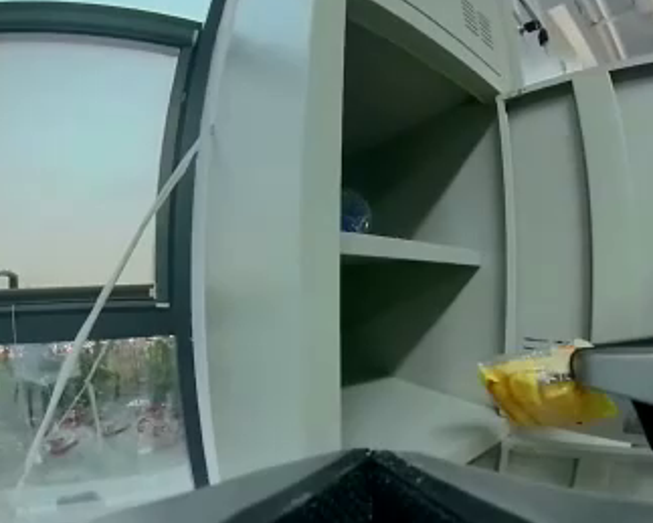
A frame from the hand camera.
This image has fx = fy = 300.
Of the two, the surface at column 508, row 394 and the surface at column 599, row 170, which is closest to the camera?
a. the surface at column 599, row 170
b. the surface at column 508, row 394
b.
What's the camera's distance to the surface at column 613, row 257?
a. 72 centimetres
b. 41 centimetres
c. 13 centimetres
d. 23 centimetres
d.
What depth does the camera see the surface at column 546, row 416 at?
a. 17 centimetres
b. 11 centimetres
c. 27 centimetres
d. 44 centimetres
a.
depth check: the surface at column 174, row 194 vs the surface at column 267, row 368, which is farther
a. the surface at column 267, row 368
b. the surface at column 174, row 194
b.
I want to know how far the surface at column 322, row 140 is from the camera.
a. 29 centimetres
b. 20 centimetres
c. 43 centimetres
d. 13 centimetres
b.
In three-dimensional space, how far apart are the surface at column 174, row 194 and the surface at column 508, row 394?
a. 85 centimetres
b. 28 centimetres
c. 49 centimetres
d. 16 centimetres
a.
